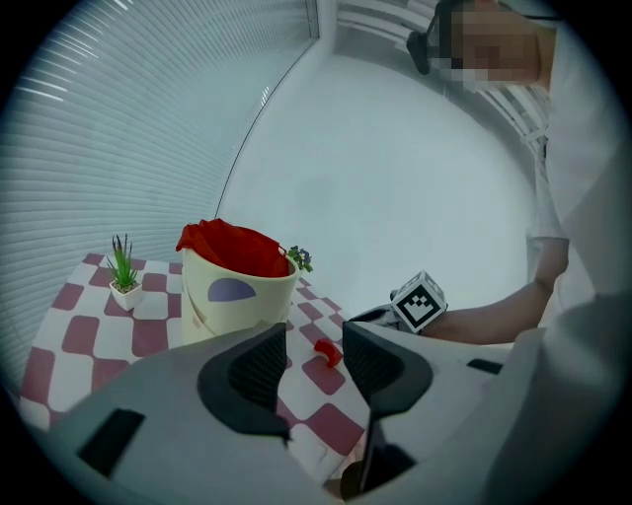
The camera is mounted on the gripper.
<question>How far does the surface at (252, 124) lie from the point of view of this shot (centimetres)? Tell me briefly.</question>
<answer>The surface at (252, 124) lies at roughly 61.0 cm from the camera.</answer>
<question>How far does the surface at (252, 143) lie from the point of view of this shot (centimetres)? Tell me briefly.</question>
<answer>The surface at (252, 143) lies at roughly 77.7 cm from the camera.</answer>
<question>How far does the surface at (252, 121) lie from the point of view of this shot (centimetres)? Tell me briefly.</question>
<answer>The surface at (252, 121) lies at roughly 59.8 cm from the camera.</answer>
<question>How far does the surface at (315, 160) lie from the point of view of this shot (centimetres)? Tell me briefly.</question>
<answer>The surface at (315, 160) lies at roughly 86.4 cm from the camera.</answer>
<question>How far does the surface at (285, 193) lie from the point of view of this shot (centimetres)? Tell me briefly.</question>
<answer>The surface at (285, 193) lies at roughly 90.4 cm from the camera.</answer>
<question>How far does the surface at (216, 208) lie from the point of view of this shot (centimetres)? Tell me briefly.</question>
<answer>The surface at (216, 208) lies at roughly 67.9 cm from the camera.</answer>
